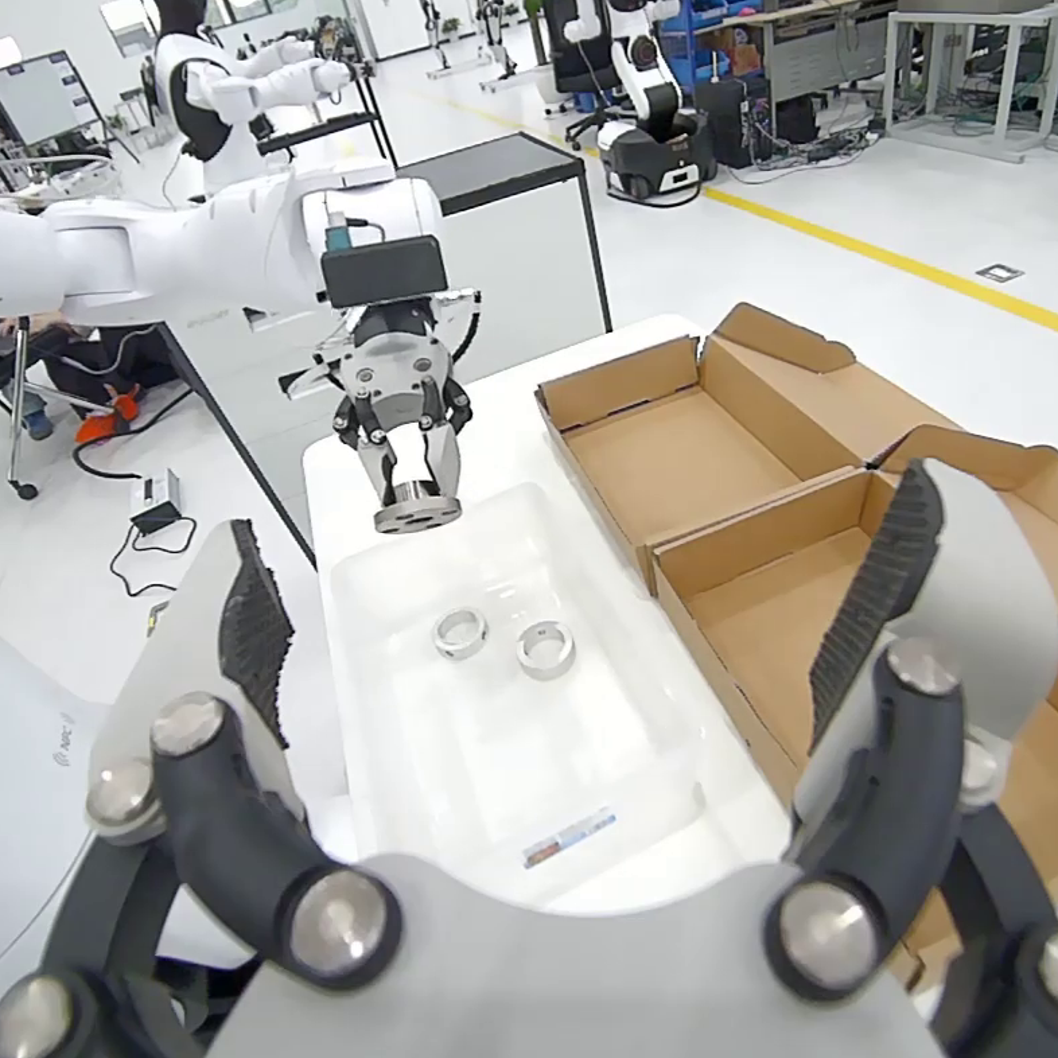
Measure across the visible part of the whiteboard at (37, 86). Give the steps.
True span ≈ 51.6 cm
Opposite edges: (27, 60), (56, 135)
Span in pixels = √((56 − 27)² + (135 − 60)²) = 80 px
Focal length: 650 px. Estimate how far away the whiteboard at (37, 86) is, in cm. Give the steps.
Distance = focal length × true span ÷ span in pixels = 650 × 51.6 ÷ 80 = 419.2 cm
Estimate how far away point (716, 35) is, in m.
4.034
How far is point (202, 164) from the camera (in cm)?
188.8
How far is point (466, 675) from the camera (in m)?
0.558
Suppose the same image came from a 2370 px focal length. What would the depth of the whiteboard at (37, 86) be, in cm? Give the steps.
Distance = focal length × true span ÷ span in pixels = 2370 × 51.6 ÷ 80 = 1528.7 cm
